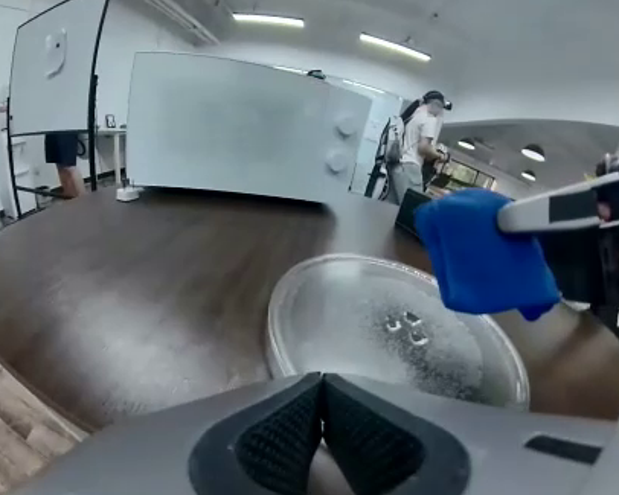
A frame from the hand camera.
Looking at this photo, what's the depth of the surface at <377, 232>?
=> ~458 mm.
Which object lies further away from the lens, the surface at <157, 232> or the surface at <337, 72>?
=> The surface at <337, 72>.
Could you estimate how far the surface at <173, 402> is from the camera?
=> ~109 mm.
